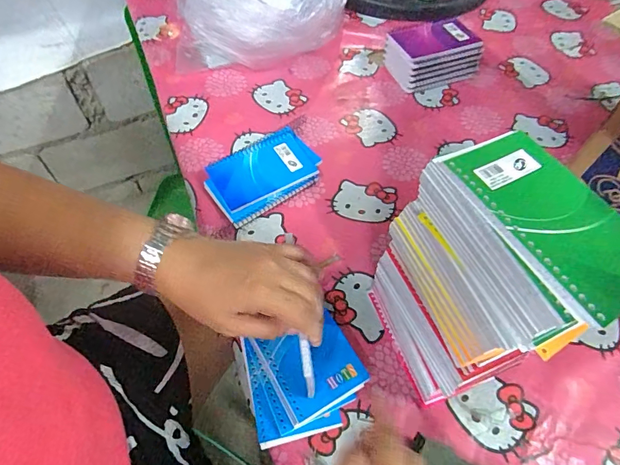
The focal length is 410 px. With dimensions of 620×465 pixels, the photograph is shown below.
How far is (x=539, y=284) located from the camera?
0.24 meters

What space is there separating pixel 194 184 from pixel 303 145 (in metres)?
0.17

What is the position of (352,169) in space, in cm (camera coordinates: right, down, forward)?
(5.9, -8.9, 57.5)

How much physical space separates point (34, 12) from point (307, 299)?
0.99m

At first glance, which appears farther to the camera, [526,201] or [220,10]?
[220,10]

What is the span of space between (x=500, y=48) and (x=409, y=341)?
59.0 cm

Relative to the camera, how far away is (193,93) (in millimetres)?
649

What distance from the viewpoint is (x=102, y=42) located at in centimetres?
98.6

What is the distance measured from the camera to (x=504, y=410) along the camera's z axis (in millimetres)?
410

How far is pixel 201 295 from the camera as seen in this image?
0.30 m

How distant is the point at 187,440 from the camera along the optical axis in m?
0.46

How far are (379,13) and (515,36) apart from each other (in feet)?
0.84

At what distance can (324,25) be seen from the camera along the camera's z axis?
0.67 metres

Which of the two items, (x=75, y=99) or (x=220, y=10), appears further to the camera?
(x=75, y=99)

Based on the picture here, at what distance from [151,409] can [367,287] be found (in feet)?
0.89

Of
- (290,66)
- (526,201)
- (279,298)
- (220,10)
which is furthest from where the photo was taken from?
(290,66)

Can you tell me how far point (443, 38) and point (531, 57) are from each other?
189 millimetres

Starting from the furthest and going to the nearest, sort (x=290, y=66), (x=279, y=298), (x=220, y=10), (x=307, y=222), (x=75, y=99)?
(x=75, y=99), (x=290, y=66), (x=220, y=10), (x=307, y=222), (x=279, y=298)

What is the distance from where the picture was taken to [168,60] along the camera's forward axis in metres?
0.69

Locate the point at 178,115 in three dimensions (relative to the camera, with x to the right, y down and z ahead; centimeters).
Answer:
(-20.3, -18.0, 61.9)

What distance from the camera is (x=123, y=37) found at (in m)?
1.00

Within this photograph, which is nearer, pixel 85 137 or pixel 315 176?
pixel 315 176

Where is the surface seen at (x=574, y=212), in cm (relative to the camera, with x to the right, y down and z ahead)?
(17.0, -1.3, 26.3)
